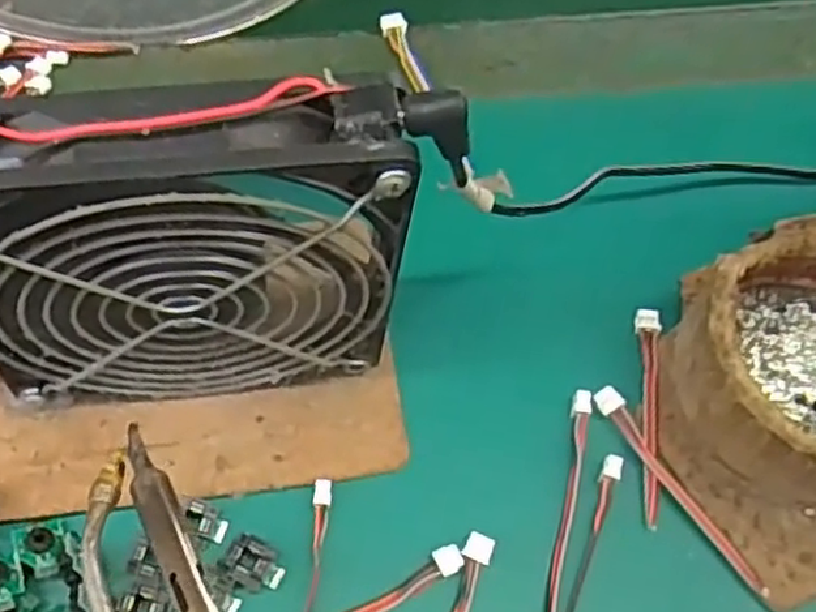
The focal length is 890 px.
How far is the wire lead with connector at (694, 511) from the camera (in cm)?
28.2
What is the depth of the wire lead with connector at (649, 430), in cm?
29.6
